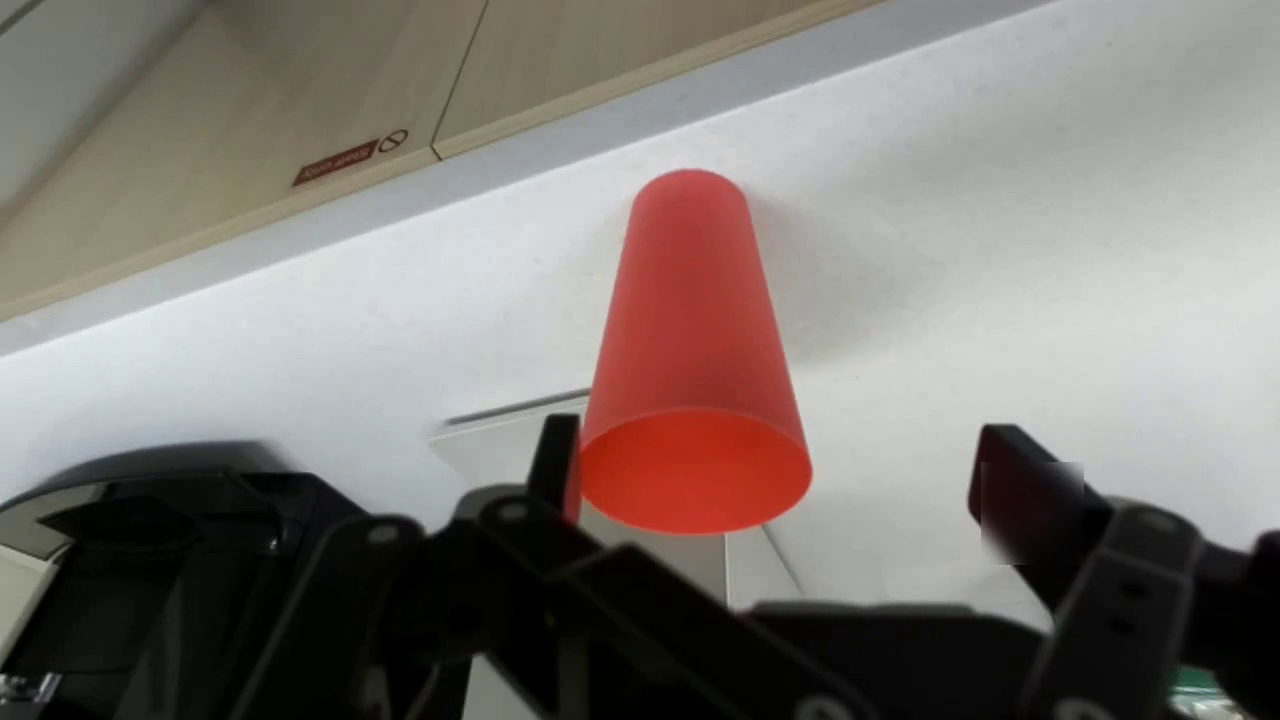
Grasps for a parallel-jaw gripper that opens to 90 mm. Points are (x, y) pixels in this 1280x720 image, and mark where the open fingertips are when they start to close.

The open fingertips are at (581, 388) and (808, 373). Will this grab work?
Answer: Yes

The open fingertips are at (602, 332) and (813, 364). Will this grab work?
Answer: Yes

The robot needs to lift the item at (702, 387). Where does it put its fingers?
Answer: [[571, 364], [811, 380]]

